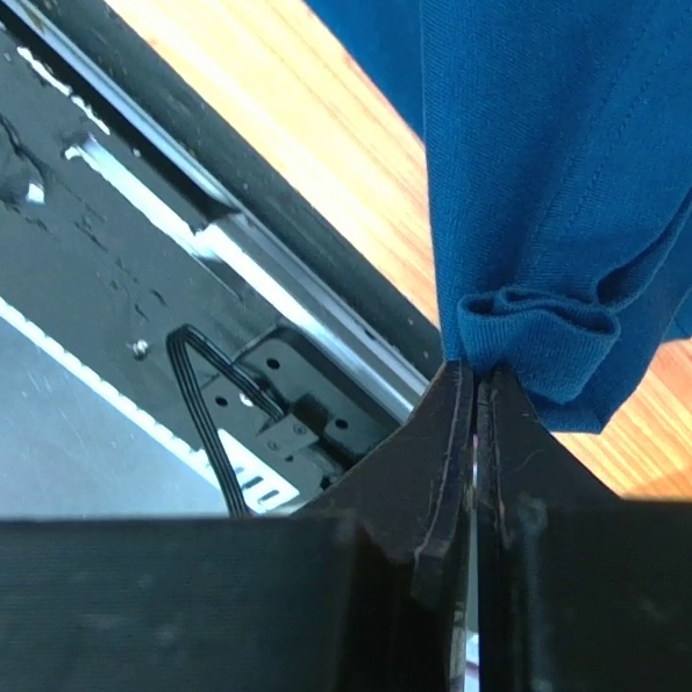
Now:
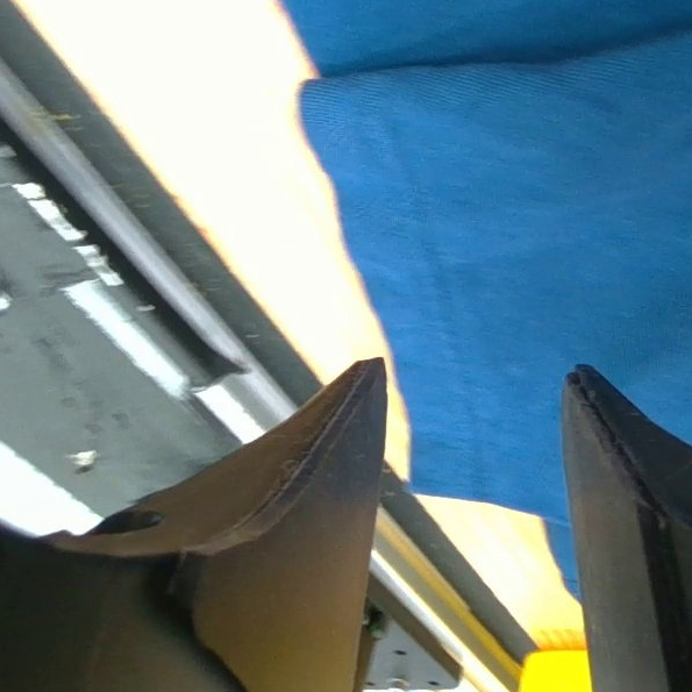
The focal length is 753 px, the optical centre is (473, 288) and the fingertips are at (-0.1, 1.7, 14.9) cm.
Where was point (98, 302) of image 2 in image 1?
[107, 160]
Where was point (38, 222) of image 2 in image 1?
[41, 82]
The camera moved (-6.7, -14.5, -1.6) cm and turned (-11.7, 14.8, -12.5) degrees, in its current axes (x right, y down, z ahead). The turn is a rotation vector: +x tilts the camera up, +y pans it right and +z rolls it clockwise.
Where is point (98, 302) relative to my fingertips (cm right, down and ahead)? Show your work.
Same point in image 1: (107, 160)
Lens distortion: small
With the camera's turn undone = (107, 160) rotated by (11.7, -14.8, 12.5) degrees = (-149, -173)
Shift in y = -173 - 302 = -475 px
Pixels from centre = -173 - 288 = -461 px
Depth = (focal length * move down - pixels from centre * move ahead) / shift = (753 * (-14.5) - (-461) * (-1.6)) / (-475) = (-10918.5 - 737.6) / (-475) = -11656.1 / (-475) = 24.5 cm
Right of the camera = (x - centre x) * depth / focal length = (98 - 473) * 24.5 / 753 = -12.2 cm
Down from the camera = (y - centre y) * depth / focal length = (302 - 288) * 24.5 / 753 = 0.5 cm
From the fingertips = (right, down, depth) - fingertips = (-12.2, 0.5, 24.5) - (-0.1, 1.7, 14.9) = (-12.1, -1.2, 9.6) cm
Is that point where the fingertips would close? no
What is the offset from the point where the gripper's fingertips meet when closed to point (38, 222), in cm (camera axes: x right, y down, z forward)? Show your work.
Same point in image 1: (41, 82)
Lens distortion: small
With the camera's turn undone = (41, 82) rotated by (11.7, -14.8, 12.5) degrees = (-243, -316)
Shift in y = -316 - 222 = -538 px
Pixels from centre = -316 - 288 = -604 px
Depth = (focal length * move down - pixels from centre * move ahead) / shift = (753 * (-14.5) - (-604) * (-1.6)) / (-538) = (-10918.5 - 966.4) / (-538) = -11884.9 / (-538) = 22.1 cm
Right of the camera = (x - centre x) * depth / focal length = (38 - 473) * 22.1 / 753 = -12.8 cm
Down from the camera = (y - centre y) * depth / focal length = (222 - 288) * 22.1 / 753 = -1.9 cm
From the fingertips = (right, down, depth) - fingertips = (-12.8, -1.9, 22.1) - (-0.1, 1.7, 14.9) = (-12.7, -3.6, 7.2) cm
Is that point where the fingertips would close? no
